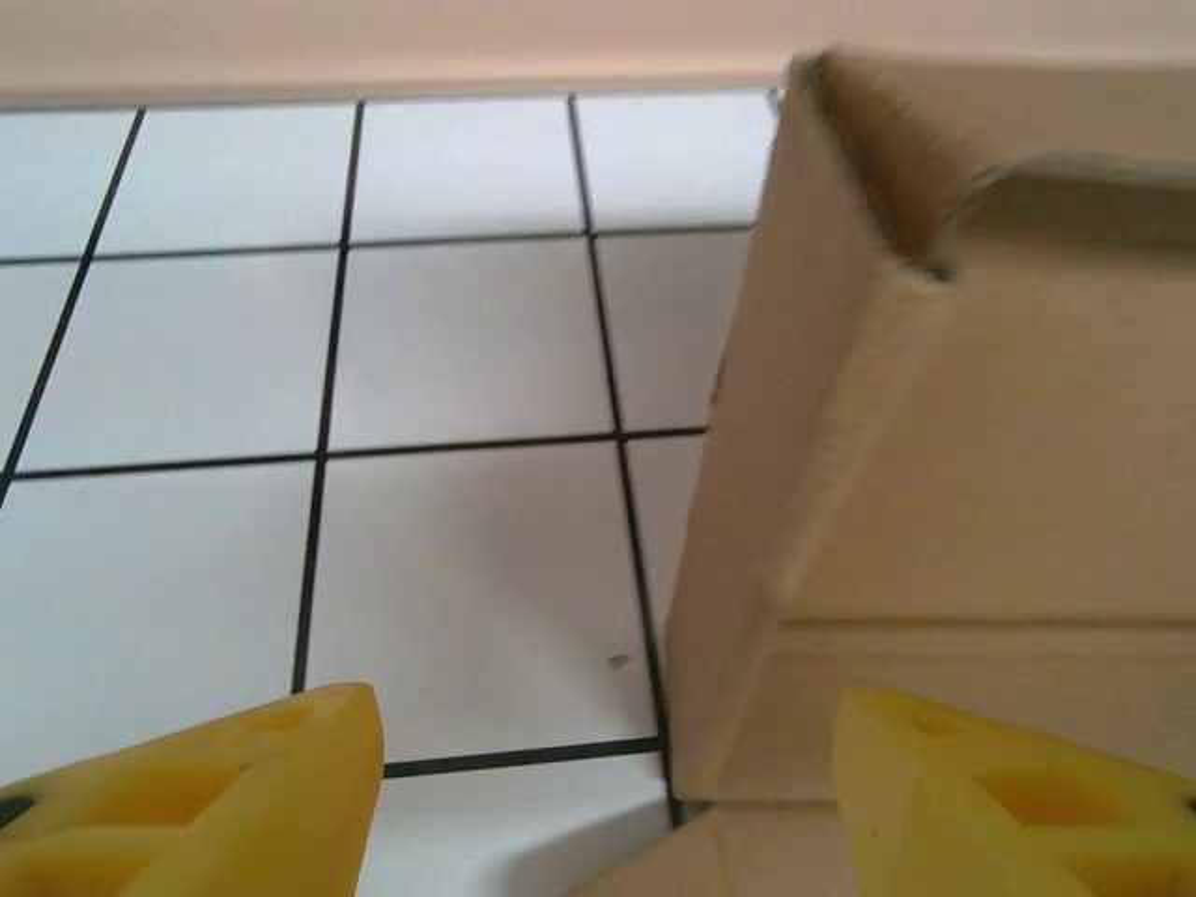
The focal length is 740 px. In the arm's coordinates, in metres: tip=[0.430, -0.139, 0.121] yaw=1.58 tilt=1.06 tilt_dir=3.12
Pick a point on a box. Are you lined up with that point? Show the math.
Box: at (944, 509)
Where the gripper would land, going straight down: (577, 836)
Offset right in the image ~ 0.044 m
Offset up in the image ~ 0.024 m
Image right, in the arm's axes = (cos(yaw), sin(yaw)) = (cos(1.58), sin(1.58)) = (-0.009, 1.000)
Image up, in the arm's axes = (-sin(yaw), cos(yaw)) = (-1.000, -0.009)
Move = offset right * image right + offset up * image up = 0.044 * (-0.009, 1.000) + 0.024 * (-1.000, -0.009) = (-0.024, 0.044) m
Target = tip + move = (0.430, -0.139) + (-0.024, 0.044) = (0.406, -0.095) m
Distance to move = sqrt((-0.024)**2 + 0.044**2) = 0.050 m
Lined up (within 0.02 m)? 0.050 >= 0.02, so no
